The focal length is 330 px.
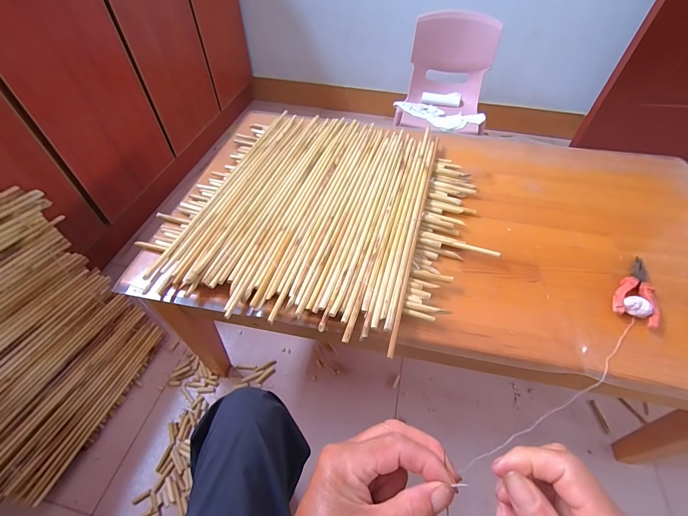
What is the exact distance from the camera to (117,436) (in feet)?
2.565

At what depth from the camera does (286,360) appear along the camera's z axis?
89.6 centimetres

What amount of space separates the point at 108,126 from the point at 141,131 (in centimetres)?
11.9

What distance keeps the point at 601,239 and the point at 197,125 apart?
1.360 metres

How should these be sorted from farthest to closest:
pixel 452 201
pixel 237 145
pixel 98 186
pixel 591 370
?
pixel 98 186 → pixel 237 145 → pixel 452 201 → pixel 591 370

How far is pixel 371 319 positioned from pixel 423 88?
1082 mm

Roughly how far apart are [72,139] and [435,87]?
3.782ft

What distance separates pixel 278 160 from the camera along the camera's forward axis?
697 mm

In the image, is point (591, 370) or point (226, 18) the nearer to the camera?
point (591, 370)

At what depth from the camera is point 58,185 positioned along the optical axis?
0.842 metres

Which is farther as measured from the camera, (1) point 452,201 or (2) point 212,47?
(2) point 212,47

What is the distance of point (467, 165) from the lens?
2.432 ft

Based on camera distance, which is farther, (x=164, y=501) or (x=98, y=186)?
(x=98, y=186)

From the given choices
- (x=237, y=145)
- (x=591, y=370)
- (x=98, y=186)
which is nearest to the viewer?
(x=591, y=370)

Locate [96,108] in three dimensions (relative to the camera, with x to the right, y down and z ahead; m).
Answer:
(-0.678, -0.410, 0.896)

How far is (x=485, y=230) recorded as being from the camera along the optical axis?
61.0cm

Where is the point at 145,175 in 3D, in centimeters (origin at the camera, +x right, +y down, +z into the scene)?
(-68.0, -28.1, 111.6)

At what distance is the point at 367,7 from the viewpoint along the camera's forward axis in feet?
4.513

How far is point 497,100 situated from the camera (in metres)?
1.550

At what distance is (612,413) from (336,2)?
1.685 metres

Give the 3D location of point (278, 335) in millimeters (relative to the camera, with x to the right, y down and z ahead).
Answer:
(-187, 223, 936)

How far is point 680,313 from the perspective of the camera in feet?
1.657

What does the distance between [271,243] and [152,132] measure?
85.0 cm
